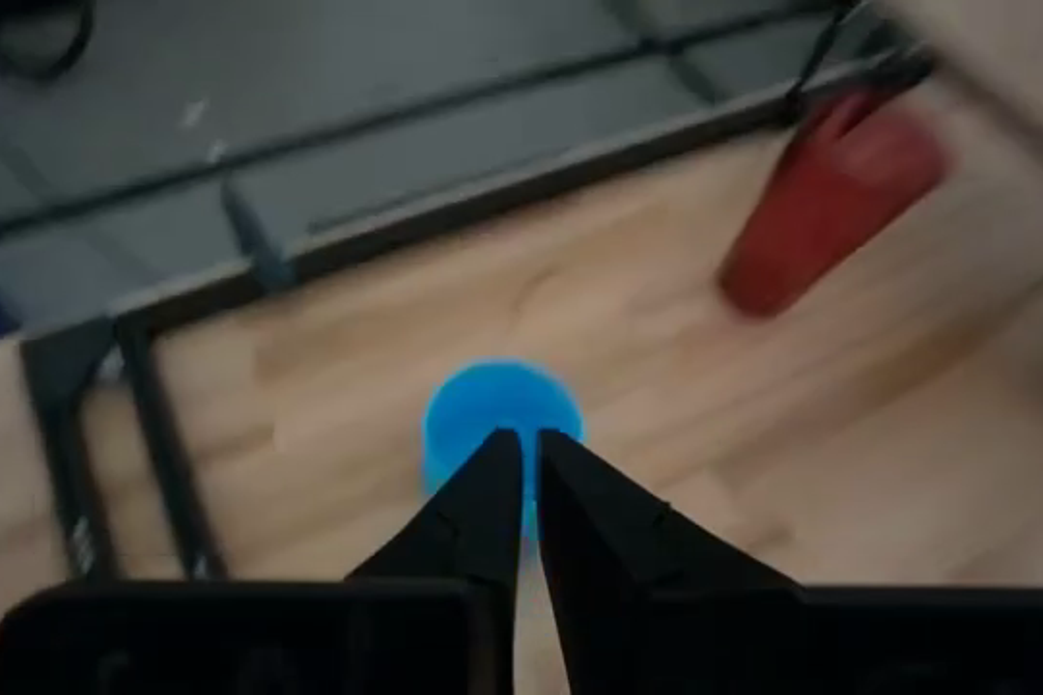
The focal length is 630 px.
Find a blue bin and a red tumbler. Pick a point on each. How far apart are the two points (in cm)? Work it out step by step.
Blue bin: pixel (503, 394), depth ≈ 36.1 cm
Red tumbler: pixel (864, 161), depth ≈ 36.7 cm
Offset across the image ≈ 25.5 cm
Depth offset = 36.7 − 36.1 = 0.6 cm
Straight-line distance = √(offset across the image² + depth offset²) = √(25.5² + 0.6²) = 25.5 cm
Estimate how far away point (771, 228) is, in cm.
43.7
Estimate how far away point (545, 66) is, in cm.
207.9
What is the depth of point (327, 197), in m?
1.716
